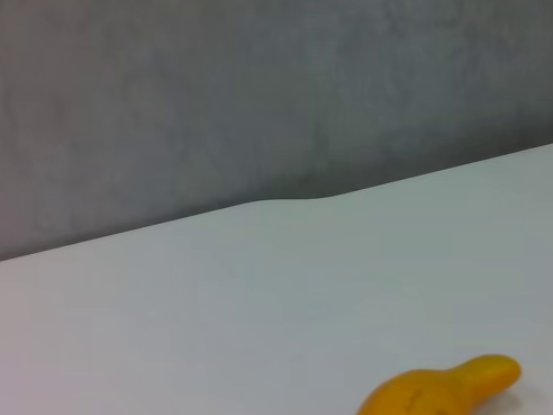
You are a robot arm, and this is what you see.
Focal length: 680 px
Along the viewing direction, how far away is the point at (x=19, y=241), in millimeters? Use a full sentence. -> The distance between the lens and the point at (x=19, y=241) is 436 millimeters.
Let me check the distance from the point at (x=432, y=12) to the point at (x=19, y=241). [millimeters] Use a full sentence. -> The actual distance between the point at (x=432, y=12) and the point at (x=19, y=241) is close to 311 millimeters.
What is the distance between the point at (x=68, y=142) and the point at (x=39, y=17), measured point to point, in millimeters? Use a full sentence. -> Going straight from the point at (x=68, y=142) to the point at (x=39, y=17) covers 76 millimeters.
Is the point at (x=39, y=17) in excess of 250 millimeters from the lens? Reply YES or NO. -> YES
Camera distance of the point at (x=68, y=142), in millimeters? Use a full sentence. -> The range from the camera to the point at (x=68, y=142) is 432 millimeters.
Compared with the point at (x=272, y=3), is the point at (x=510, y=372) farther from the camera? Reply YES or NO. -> NO
